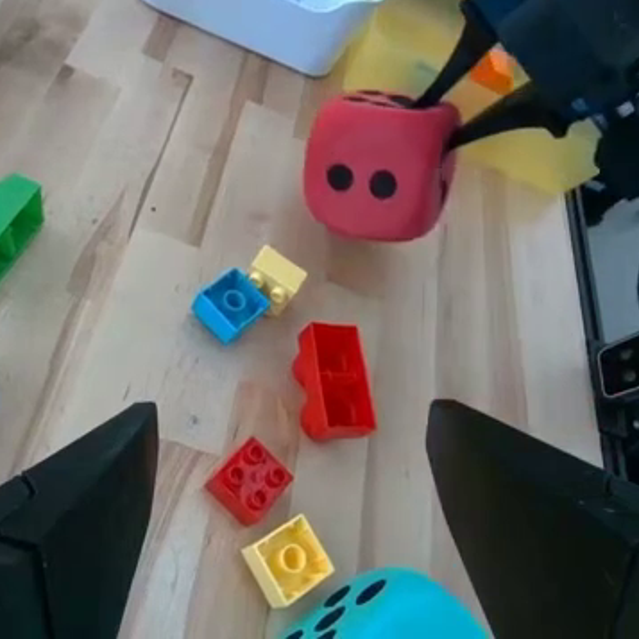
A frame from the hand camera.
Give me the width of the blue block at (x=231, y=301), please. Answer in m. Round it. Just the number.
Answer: 0.04
